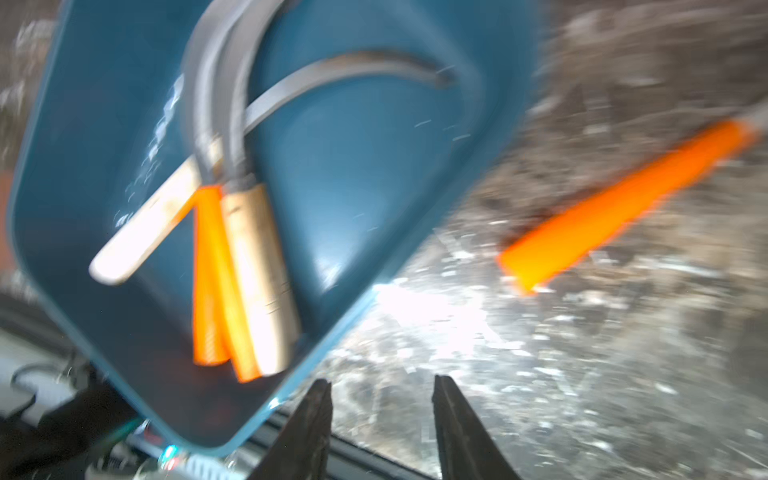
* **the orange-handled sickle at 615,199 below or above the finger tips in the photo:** Above.
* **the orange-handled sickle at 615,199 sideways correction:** Right 14.0cm.
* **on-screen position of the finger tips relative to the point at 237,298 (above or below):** Below.
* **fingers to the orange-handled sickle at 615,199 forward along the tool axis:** 9.4cm.
